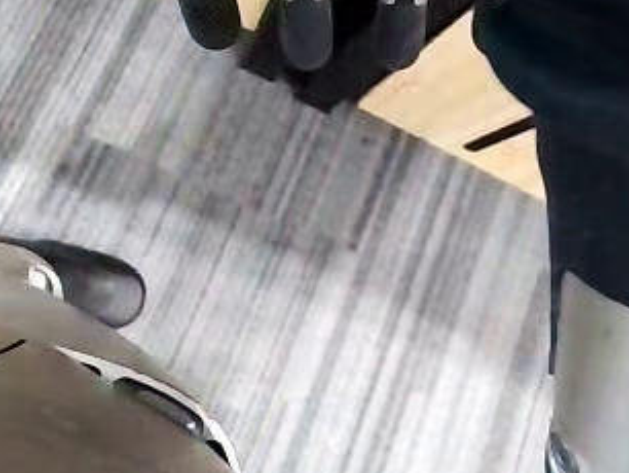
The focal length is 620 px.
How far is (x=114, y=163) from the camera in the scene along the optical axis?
597 millimetres

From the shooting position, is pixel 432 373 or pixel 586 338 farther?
pixel 432 373

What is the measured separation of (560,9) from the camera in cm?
6.6

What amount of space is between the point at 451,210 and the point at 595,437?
1.945ft

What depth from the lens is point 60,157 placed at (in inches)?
23.11

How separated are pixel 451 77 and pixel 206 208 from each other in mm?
273

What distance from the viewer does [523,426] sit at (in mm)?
681

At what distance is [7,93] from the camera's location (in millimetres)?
581

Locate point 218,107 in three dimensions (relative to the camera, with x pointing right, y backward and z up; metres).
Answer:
(-0.094, -0.625, 0.129)

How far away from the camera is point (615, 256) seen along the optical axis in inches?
3.18

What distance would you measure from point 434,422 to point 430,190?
24.9 cm

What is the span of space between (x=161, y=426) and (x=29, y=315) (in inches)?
3.35

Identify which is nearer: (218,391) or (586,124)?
(586,124)

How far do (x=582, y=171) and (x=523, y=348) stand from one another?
25.91 inches

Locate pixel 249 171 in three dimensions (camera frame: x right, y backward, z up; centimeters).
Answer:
(-6.4, -62.9, 6.6)

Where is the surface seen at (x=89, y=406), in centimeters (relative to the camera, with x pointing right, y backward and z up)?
(-5.5, -16.3, -4.2)

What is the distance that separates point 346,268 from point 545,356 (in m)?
0.257

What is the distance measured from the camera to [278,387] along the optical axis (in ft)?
2.038

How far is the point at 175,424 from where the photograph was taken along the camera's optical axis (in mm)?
187

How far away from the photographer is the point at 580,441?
0.344ft

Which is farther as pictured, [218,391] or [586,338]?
[218,391]
